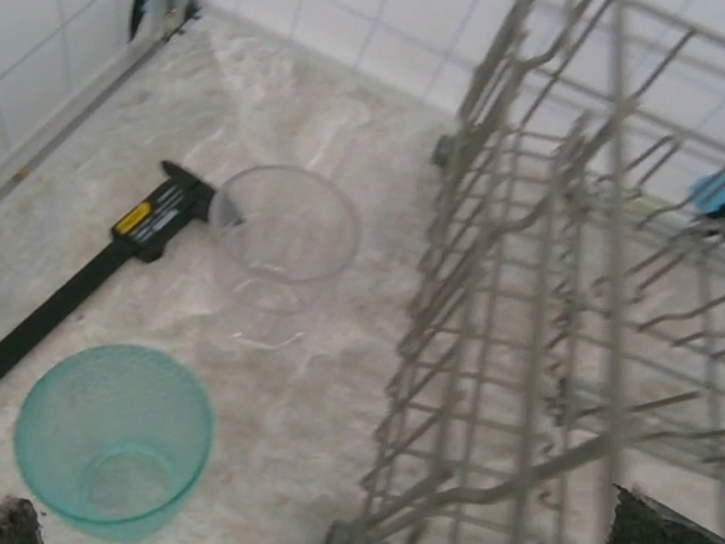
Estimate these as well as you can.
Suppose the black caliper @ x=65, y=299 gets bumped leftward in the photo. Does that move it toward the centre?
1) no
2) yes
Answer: 1
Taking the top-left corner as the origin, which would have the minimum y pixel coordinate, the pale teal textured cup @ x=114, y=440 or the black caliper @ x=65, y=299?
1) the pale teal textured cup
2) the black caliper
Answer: 2
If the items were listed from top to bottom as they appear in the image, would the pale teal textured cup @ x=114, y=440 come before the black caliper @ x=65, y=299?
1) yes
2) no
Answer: 2
